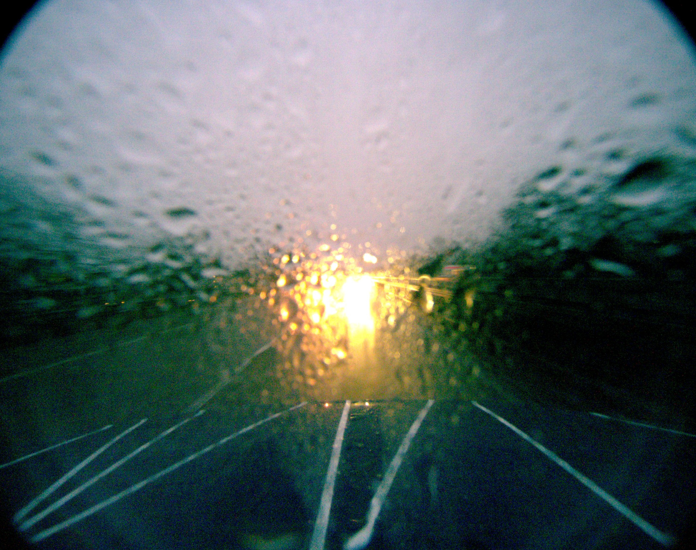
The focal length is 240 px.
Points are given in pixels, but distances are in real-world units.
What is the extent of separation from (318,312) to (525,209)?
26.4 meters

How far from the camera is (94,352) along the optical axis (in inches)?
239

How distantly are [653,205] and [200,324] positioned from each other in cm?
2689

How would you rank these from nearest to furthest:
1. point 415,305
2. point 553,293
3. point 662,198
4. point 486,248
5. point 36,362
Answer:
point 553,293 → point 36,362 → point 415,305 → point 662,198 → point 486,248

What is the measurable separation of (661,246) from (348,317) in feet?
71.8

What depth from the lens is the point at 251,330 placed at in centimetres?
791

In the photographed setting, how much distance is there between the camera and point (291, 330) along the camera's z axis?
775 cm

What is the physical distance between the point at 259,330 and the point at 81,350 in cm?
436

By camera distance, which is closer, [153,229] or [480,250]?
[153,229]

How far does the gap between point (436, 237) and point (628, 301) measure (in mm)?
61693

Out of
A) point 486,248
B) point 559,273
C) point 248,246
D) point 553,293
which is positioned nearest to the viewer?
point 553,293

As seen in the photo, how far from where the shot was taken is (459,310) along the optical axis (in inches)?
377

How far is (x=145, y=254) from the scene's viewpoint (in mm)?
20487

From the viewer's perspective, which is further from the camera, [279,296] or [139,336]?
[279,296]

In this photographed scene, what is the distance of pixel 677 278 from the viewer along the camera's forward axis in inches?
609

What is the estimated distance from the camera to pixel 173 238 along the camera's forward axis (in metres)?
20.7

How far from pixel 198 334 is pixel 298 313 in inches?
171

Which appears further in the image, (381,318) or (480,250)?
(480,250)

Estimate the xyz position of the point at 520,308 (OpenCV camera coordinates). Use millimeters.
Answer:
(3837, 695, 5467)

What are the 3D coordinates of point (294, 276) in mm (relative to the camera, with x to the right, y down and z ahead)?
(-11890, -235, 53151)

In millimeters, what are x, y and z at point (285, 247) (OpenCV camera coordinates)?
(-11814, -5632, 44970)

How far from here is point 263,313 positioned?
11.7 m

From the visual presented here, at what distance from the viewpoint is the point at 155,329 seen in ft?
28.9
